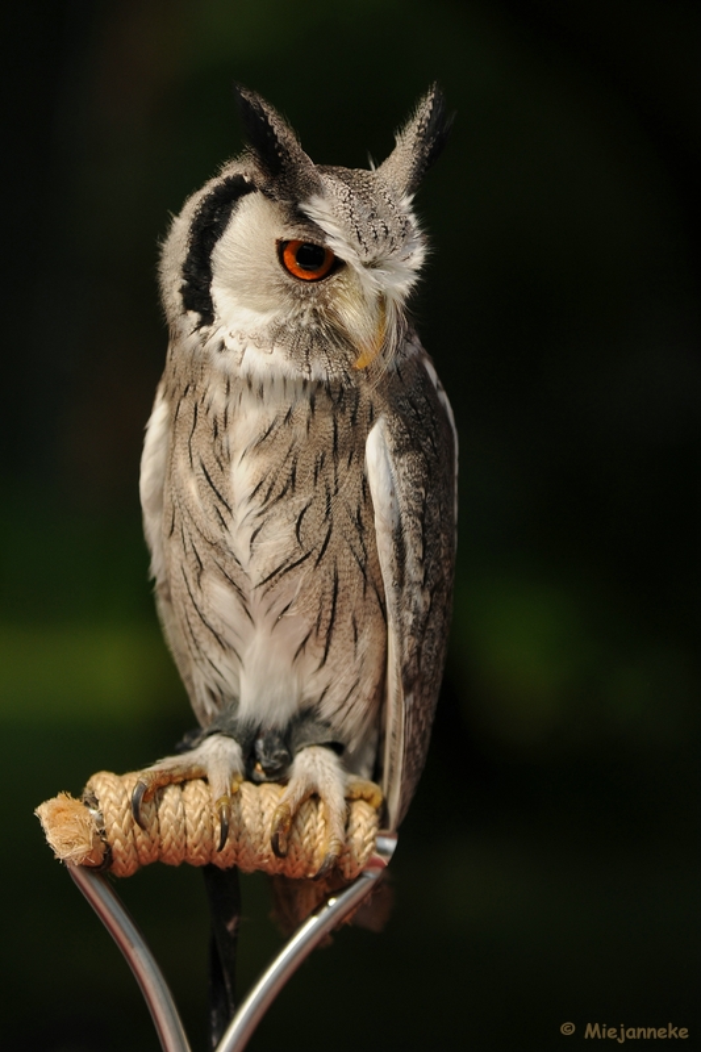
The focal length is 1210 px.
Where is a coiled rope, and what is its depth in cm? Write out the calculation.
Pixel: (196, 829)
Edge pixels: (41, 821), (375, 839)
Apparent size = sqrt((375 - 41)^2 + (839 - 821)^2) = 334 px
Physical size ≈ 9.6 cm
Depth = focal length * physical size / apparent size = 1210 * 9.6 / 334 = 34.8 cm
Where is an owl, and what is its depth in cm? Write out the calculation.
Pixel: (304, 481)
Edge pixels: (271, 107), (324, 869)
Apparent size = sqrt((324 - 271)^2 + (869 - 107)^2) = 764 px
Physical size ≈ 23.0 cm
Depth = focal length * physical size / apparent size = 1210 * 23.0 / 764 = 36.4 cm
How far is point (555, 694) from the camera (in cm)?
49.3
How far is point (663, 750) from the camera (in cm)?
49.3
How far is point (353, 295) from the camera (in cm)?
33.2
